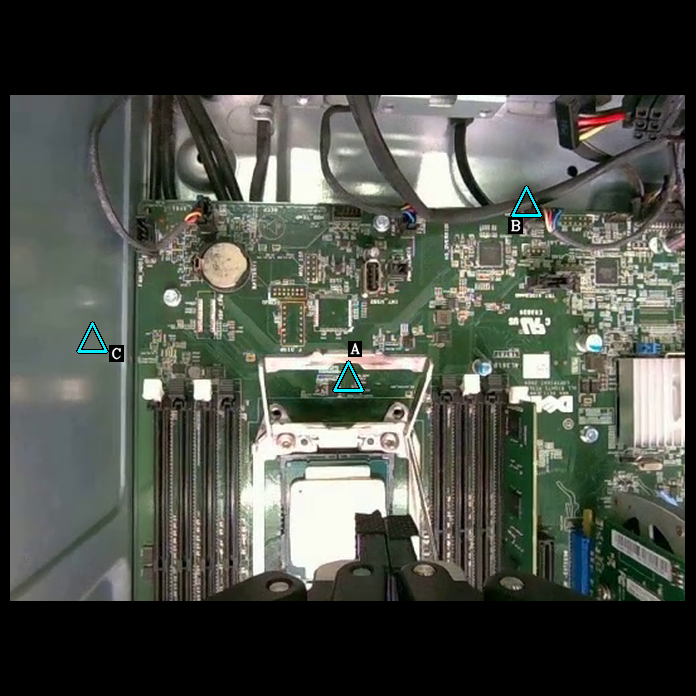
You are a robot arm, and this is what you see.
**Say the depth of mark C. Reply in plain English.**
Roughly 18.8 centimeters.

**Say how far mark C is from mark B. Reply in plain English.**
They're about 19.3 centimeters apart.

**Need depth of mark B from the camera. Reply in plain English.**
Approximately 22.5 centimeters.

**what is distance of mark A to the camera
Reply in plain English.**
22.9 centimeters.

